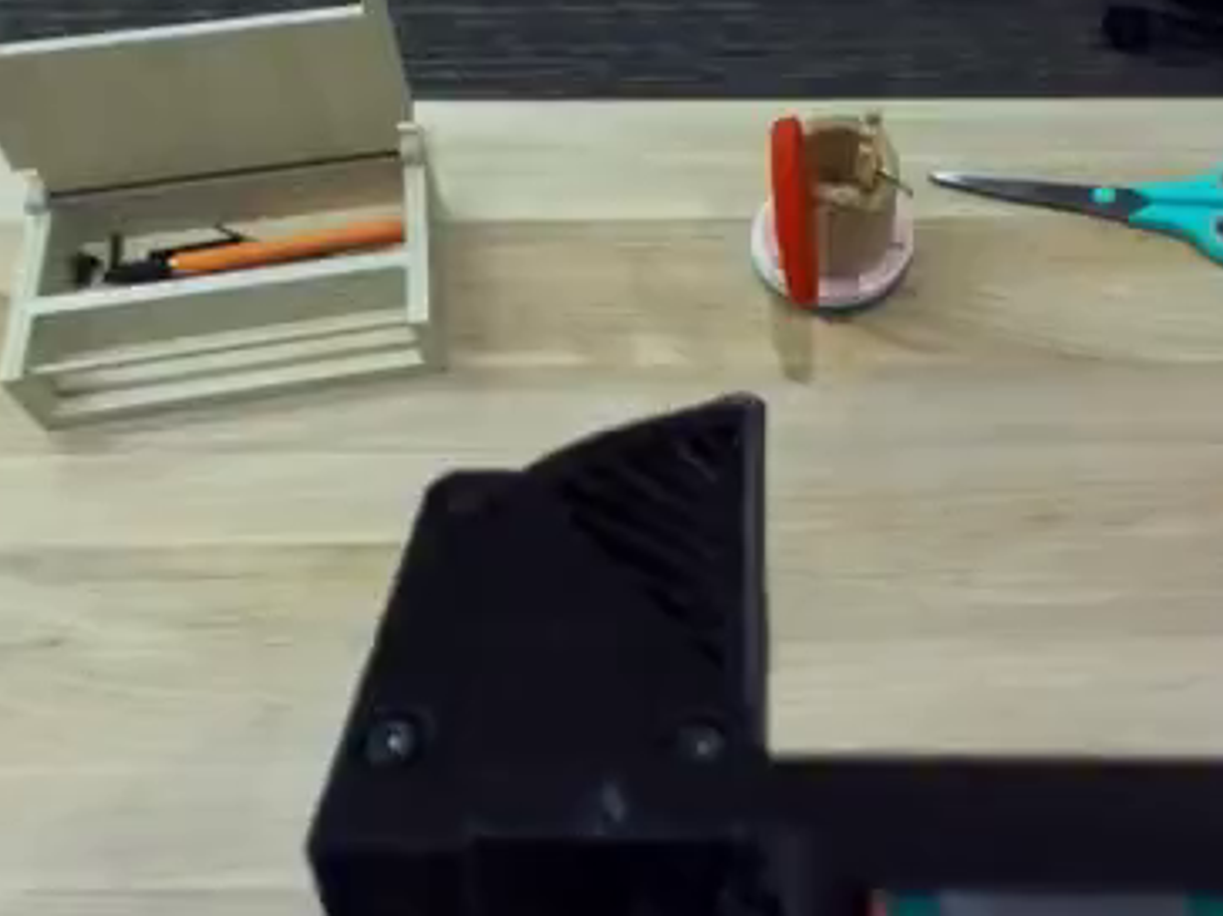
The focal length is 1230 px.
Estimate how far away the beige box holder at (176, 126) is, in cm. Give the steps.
Real span ~ 18.8 cm
Edge pixels: (28, 196), (420, 132)
Apparent span = sqrt((420 - 28)**2 + (196 - 132)**2) = 397 px
Depth = focal length * real span / apparent span = 1230 * 18.8 / 397 = 58.2 cm
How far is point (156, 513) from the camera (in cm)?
54.2
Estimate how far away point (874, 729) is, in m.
0.489
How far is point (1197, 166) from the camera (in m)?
0.666
